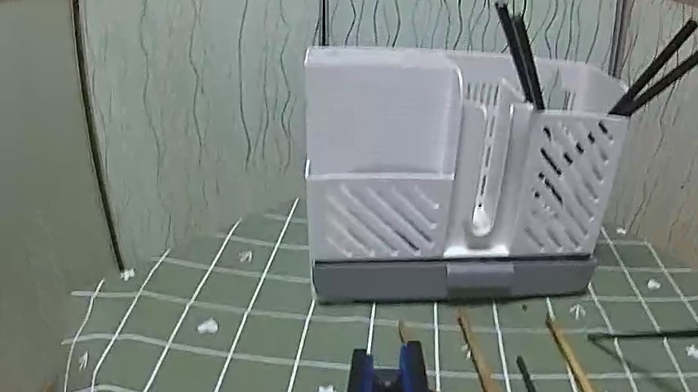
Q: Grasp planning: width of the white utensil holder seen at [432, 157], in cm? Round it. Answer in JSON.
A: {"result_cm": 17}
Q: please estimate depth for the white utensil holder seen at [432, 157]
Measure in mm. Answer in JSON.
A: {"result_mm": 348}
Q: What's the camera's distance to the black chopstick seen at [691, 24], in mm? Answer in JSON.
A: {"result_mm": 268}
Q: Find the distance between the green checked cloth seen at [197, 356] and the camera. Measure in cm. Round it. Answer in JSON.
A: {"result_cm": 33}
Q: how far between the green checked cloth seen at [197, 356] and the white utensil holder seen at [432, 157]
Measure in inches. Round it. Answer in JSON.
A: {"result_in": 9}
